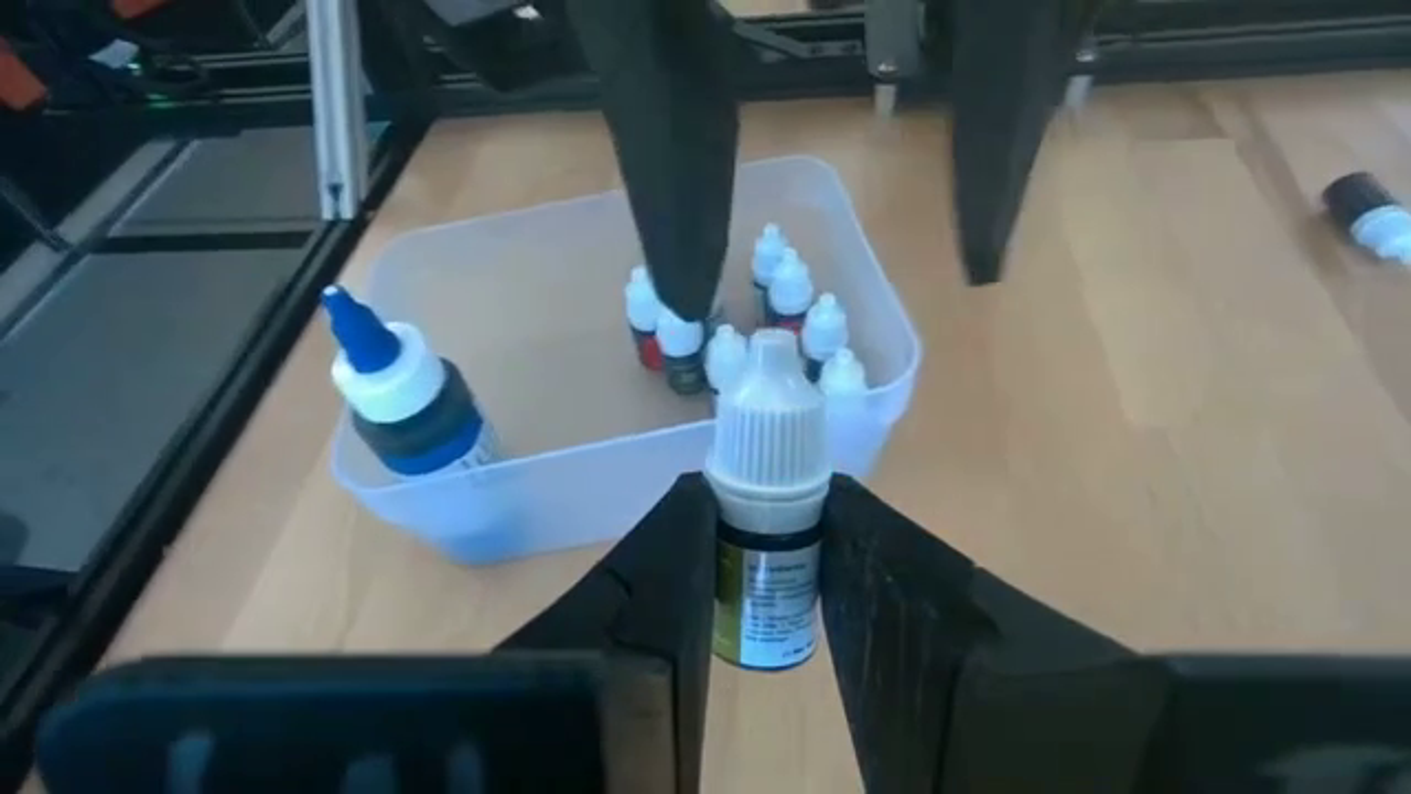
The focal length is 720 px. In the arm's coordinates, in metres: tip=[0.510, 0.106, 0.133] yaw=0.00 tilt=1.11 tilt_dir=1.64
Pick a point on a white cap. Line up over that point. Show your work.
White cap: pixel (768, 420)
Spot straight below the gripper: (771, 514)
Gap right in the image: about 0.001 m
Gap up in the image: about -0.001 m
Image right, in the arm's axes = (cos(yaw), sin(yaw)) = (cos(0.00), sin(0.00)) = (1.000, 0.000)
Image up, in the arm's axes = (-sin(yaw), cos(yaw)) = (0.000, 1.000)
Move = gap right * image right + gap up * image up = 0.001 * (1.000, 0.000) + (-0.001) * (0.000, 1.000) = (0.001, -0.001) m
Target = tip + move = (0.510, 0.106) + (0.001, -0.001) = (0.511, 0.105) m
Distance to move = sqrt(0.001^2 + (-0.001)^2) = 0.001 m
Lined up before moving (within 0.02 m)? 0.001 < 0.02, so yes
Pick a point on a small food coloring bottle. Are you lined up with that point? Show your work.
Small food coloring bottle: pixel (768, 578)
Spot straight below the gripper: (771, 514)
Gap right in the image: about -0.001 m
Gap up in the image: about -0.014 m
Image right, in the arm's axes = (cos(yaw), sin(yaw)) = (cos(0.00), sin(0.00)) = (1.000, 0.000)
Image up, in the arm's axes = (-sin(yaw), cos(yaw)) = (0.000, 1.000)
Move = gap right * image right + gap up * image up = -0.001 * (1.000, 0.000) + (-0.014) * (0.000, 1.000) = (-0.001, -0.014) m
Target = tip + move = (0.510, 0.106) + (-0.001, -0.014) = (0.509, 0.092) m
Distance to move = sqrt((-0.001)^2 + (-0.014)^2) = 0.014 m
Lined up (within 0.02 m)? 0.014 < 0.02, so yes
